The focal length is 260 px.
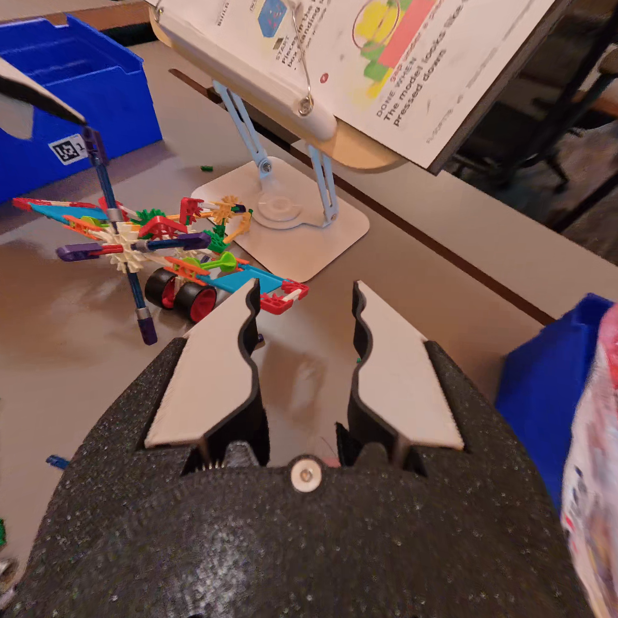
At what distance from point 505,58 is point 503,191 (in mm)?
2021

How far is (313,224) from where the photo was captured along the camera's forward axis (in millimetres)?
356

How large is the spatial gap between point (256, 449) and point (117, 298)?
0.223 m

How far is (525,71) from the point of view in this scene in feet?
2.892

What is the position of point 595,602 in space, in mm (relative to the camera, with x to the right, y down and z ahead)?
(131, 134, 118)

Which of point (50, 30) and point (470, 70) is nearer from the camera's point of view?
point (470, 70)

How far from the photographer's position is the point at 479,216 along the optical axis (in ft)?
1.310

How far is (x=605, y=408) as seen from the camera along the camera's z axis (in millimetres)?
159

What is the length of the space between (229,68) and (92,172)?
32.9 centimetres

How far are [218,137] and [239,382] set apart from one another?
1.693 feet

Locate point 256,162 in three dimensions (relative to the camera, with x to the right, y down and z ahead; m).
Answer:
(-0.076, -0.213, 0.377)

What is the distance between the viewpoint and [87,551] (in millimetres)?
45

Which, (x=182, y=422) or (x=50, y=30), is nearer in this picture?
(x=182, y=422)

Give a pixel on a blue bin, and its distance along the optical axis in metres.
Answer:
[83, 83], 0.322 metres

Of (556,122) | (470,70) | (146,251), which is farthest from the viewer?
(556,122)

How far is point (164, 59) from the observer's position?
587 mm

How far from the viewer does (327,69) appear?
0.181 m

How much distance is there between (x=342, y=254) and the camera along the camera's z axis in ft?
1.128
